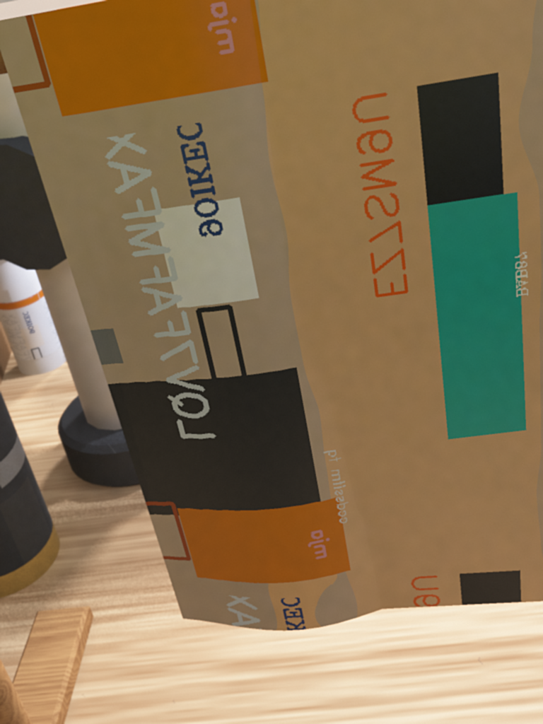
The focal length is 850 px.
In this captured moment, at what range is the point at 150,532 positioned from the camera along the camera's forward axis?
52.1cm

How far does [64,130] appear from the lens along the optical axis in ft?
0.776

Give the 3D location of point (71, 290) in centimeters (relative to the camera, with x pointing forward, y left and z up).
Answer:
(50.9, 12.0, 4.3)

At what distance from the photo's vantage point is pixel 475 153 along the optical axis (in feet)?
0.768

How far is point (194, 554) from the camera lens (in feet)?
1.029

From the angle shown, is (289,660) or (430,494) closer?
(430,494)

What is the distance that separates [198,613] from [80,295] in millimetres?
140

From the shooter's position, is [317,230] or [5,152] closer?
[317,230]

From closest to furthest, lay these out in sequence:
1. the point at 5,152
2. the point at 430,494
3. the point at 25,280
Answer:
the point at 430,494 → the point at 5,152 → the point at 25,280

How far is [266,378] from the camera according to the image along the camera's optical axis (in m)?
0.270

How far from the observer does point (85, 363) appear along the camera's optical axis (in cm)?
53.7

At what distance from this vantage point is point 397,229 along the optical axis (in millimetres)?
245

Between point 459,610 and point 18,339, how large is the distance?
0.434 meters

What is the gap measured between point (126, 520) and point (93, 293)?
0.301m

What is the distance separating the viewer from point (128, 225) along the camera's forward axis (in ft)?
0.818

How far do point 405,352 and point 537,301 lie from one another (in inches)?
1.66

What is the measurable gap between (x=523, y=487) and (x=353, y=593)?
75 millimetres

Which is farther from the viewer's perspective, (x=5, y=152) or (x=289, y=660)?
(x=5, y=152)

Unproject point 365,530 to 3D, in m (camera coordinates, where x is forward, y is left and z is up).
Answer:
(0.302, -0.033, -0.060)

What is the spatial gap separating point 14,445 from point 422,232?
0.311 m

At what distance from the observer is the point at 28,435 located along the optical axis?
2.103 feet

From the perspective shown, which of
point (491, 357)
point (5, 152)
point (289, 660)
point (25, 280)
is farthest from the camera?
point (25, 280)

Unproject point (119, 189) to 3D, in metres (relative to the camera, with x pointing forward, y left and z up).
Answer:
(0.244, 0.044, 0.049)
